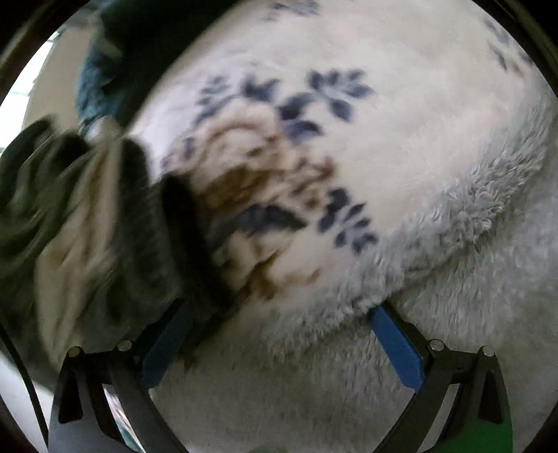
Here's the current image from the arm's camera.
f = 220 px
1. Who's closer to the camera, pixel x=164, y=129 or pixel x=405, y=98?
pixel x=405, y=98
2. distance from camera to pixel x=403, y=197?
about 11.5 cm
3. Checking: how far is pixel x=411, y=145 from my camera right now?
about 11.2 cm
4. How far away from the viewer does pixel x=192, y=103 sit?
about 20.3 cm
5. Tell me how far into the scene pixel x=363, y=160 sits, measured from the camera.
about 12.6 cm
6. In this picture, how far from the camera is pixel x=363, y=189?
about 12.6 cm
